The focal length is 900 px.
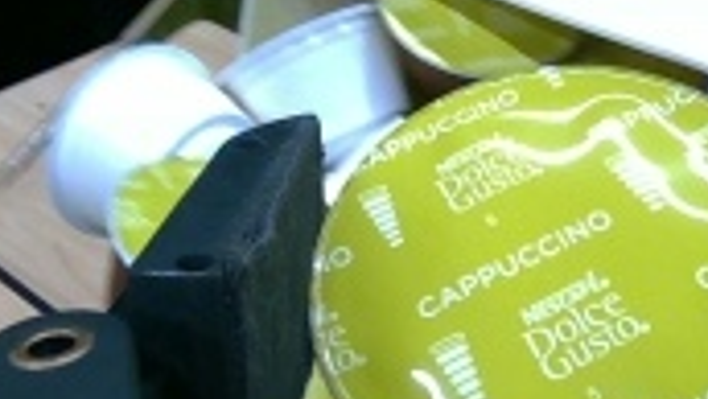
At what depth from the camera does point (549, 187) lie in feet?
0.302

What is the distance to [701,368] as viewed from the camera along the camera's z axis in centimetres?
8.2

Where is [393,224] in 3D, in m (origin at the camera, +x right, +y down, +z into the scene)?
(0.004, 0.003, 0.096)

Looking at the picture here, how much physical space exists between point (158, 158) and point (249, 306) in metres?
0.140

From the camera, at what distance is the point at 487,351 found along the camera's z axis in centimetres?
8.8

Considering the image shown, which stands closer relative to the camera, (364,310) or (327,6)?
(364,310)

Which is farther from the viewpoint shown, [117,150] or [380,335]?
[117,150]

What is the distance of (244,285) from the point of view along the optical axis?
0.242 ft

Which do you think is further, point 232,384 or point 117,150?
point 117,150

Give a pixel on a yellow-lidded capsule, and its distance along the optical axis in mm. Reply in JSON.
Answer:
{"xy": [565, 289], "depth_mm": 88}

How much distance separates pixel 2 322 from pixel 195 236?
0.423 m

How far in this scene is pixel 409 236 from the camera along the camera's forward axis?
0.311ft

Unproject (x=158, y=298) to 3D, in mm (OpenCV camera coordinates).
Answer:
(-15, 8, 73)

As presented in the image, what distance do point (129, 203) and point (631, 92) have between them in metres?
0.124

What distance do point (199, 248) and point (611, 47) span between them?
17.3cm

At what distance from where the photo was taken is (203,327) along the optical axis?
0.239 ft

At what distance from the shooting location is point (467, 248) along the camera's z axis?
0.092 m

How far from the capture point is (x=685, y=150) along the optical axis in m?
0.090
